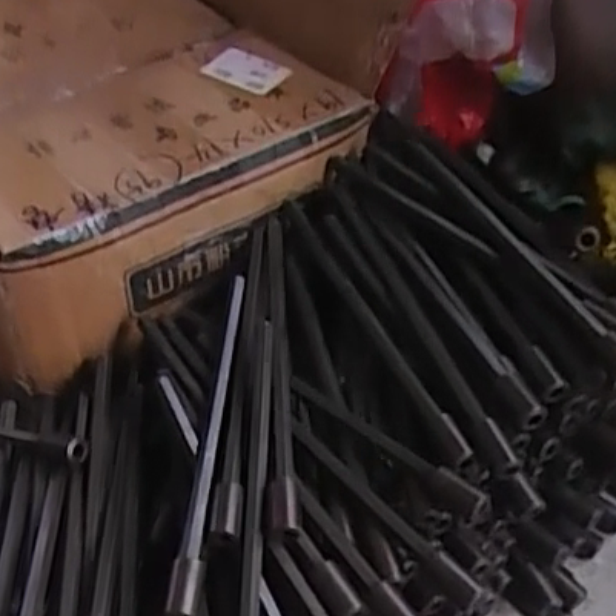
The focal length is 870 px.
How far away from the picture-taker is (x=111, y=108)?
0.631 meters

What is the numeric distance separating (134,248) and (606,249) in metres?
0.364

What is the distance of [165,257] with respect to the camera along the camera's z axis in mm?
569

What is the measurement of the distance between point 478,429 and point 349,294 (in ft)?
0.377

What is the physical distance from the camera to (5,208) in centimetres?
53.1

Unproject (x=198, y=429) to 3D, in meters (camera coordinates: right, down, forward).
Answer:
(-0.064, 0.071, 0.501)

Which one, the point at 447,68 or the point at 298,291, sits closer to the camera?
the point at 298,291

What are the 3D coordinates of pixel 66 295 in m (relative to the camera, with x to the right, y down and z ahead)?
(-0.151, -0.008, 0.538)

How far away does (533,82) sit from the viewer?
717mm

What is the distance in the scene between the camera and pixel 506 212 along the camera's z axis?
638 millimetres

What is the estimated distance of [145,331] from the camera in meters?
0.568

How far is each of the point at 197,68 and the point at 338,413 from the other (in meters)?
0.313

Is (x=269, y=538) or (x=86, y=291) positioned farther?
(x=86, y=291)

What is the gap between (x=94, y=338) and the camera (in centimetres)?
57.1

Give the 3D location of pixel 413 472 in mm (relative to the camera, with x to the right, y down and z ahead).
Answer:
(58, 91, 479)

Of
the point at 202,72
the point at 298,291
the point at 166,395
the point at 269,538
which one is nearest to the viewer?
the point at 269,538

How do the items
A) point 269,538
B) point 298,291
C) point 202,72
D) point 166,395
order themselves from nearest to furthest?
point 269,538 → point 166,395 → point 298,291 → point 202,72

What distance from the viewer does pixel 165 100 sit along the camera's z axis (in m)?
0.636

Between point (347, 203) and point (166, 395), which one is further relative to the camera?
point (347, 203)

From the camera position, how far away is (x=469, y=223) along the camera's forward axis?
56.9 centimetres

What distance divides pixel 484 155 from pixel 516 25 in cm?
13.8

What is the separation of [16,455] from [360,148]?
1.067 ft

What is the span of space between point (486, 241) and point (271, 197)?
0.492 feet
